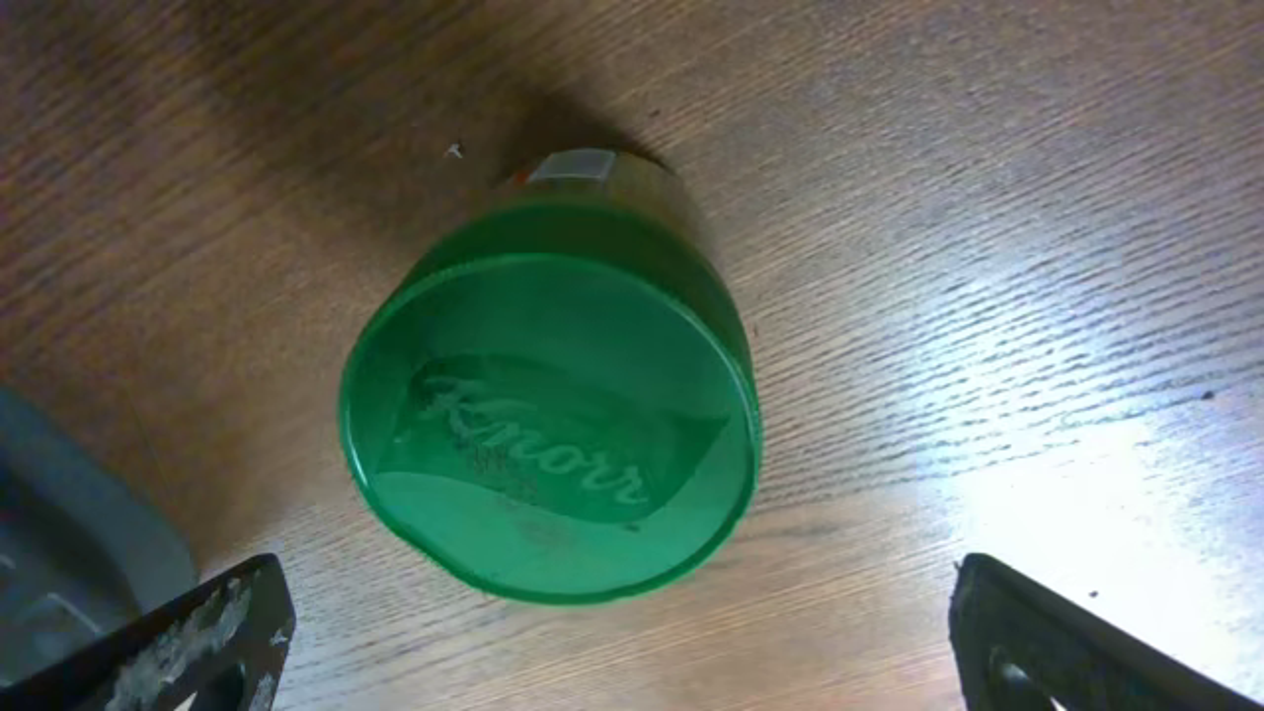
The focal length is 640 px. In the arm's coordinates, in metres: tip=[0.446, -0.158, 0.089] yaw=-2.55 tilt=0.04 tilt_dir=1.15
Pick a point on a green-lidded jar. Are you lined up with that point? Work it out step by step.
Green-lidded jar: pixel (550, 407)
Where the gripper would land: (628, 531)
Offset right in the image ≈ -0.012 m
Offset up in the image ≈ 0.024 m
Image right, in the arm's axes = (cos(yaw), sin(yaw)) = (cos(-2.55), sin(-2.55)) = (-0.830, -0.558)
Image up, in the arm's axes = (-sin(yaw), cos(yaw)) = (0.558, -0.830)
Move = offset right × image right + offset up × image up = -0.012 × (-0.830, -0.558) + 0.024 × (0.558, -0.830) = (0.023, -0.013) m
Target = tip + move = (0.446, -0.158) + (0.023, -0.013) = (0.469, -0.171) m
Distance to move = √(0.023² + (-0.013)²) = 0.026 m
Lined up (within 0.02 m)? 0.026 ≥ 0.02, so no
